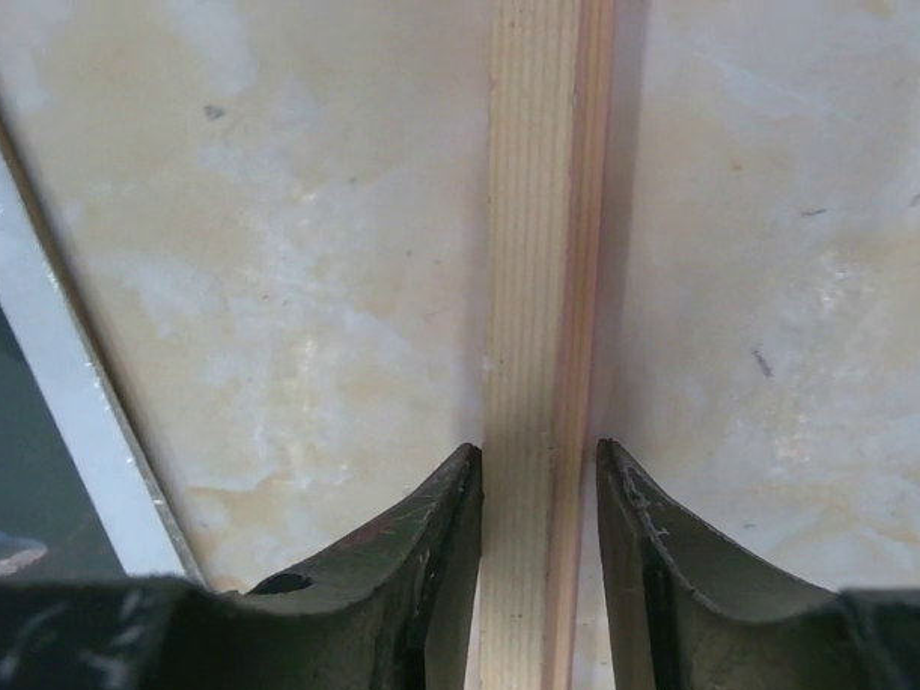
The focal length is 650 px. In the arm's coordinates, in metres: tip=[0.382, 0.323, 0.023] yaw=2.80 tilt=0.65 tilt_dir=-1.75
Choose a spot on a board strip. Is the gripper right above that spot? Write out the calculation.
Board strip: pixel (551, 33)
Spot straight below the gripper: (541, 455)
Offset right in the picture ≈ 0.004 m
Offset up in the picture ≈ 0.085 m
Picture right, in the arm's axes = (cos(yaw), sin(yaw)) = (cos(2.80), sin(2.80)) = (-0.942, 0.335)
Picture up, in the arm's axes = (-sin(yaw), cos(yaw)) = (-0.335, -0.942)
Move = offset right * picture right + offset up * picture up = 0.004 * (-0.942, 0.335) + 0.085 * (-0.335, -0.942) = (-0.032, -0.079) m
Goal = tip + move = (0.382, 0.323) + (-0.032, -0.079) = (0.350, 0.244) m
Distance to move = sqrt((-0.032)^2 + (-0.079)^2) = 0.085 m
Lined up (within 0.02 m)? 0.085 >= 0.02, so no
